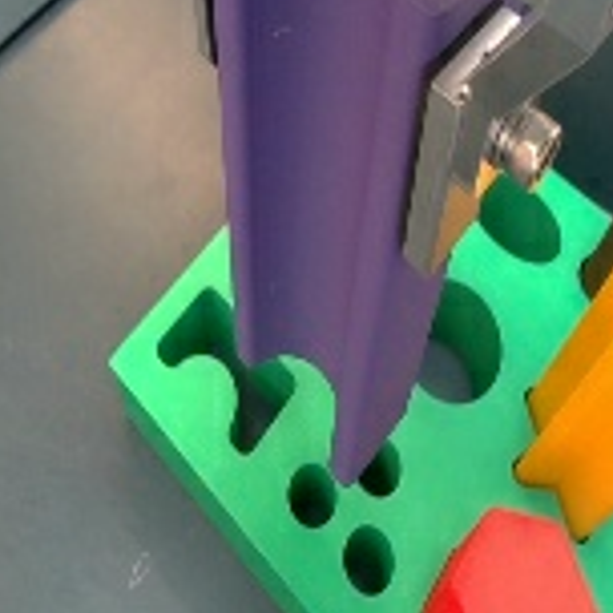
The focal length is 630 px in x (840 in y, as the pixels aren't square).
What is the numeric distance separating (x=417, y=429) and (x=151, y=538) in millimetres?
140

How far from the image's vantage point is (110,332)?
362 millimetres

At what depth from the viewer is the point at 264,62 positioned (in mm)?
151

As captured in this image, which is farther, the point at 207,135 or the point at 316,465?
the point at 207,135

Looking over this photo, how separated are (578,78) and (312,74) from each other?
30.9 centimetres

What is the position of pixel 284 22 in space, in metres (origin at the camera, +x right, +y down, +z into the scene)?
(-0.005, -0.050, 0.144)

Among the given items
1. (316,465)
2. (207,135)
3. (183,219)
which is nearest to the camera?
(316,465)

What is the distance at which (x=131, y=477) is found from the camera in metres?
0.33

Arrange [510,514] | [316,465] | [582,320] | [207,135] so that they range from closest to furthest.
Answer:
1. [510,514]
2. [582,320]
3. [316,465]
4. [207,135]

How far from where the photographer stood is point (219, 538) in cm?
32.5

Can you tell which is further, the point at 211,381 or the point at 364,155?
the point at 211,381

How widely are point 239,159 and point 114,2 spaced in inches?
13.75

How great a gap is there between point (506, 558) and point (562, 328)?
12.7 centimetres

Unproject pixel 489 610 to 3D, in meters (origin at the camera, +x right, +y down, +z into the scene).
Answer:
(0.063, 0.078, 0.223)

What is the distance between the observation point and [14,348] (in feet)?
1.17

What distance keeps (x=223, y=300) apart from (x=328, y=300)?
0.13 meters

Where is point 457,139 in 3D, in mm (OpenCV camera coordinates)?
(27, -23, 112)

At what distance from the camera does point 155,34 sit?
451 mm

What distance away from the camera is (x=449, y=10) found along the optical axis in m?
0.10

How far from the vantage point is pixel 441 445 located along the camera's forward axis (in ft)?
0.98

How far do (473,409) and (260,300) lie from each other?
0.14 m

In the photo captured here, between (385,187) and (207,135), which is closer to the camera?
(385,187)

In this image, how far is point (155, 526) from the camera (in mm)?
326
